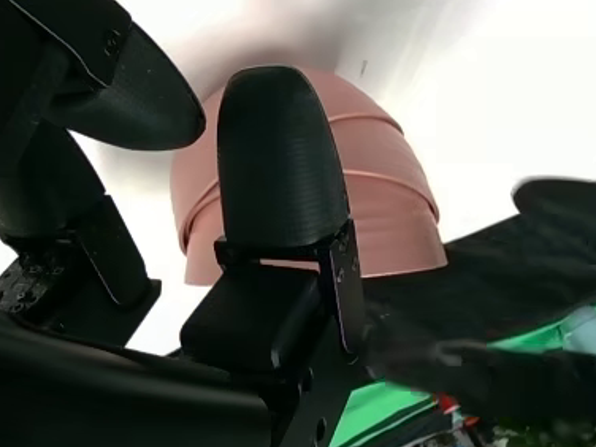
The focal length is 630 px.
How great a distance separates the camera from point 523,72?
46.3cm

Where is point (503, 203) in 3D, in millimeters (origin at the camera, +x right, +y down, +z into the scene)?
(238, -23, 731)

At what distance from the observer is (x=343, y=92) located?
0.304 m

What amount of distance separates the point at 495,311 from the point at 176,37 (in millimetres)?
770

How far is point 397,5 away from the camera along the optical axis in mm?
327

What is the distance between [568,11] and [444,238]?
1.162ft

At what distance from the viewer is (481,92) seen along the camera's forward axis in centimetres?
45.6

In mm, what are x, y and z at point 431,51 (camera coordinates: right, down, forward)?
(80, -103, 380)

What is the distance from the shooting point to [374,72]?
1.208 ft

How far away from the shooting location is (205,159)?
0.303 m

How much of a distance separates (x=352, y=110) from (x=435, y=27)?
0.337 ft

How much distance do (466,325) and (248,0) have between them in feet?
2.366

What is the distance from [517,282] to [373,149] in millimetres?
754

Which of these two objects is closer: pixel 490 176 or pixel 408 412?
pixel 490 176

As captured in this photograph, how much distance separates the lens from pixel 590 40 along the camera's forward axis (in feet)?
1.548

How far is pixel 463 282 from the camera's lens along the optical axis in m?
0.936

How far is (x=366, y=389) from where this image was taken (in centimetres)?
81.2

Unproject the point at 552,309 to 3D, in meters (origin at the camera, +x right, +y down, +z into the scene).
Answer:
(0.390, 0.133, 0.959)

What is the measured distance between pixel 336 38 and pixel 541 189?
133 mm
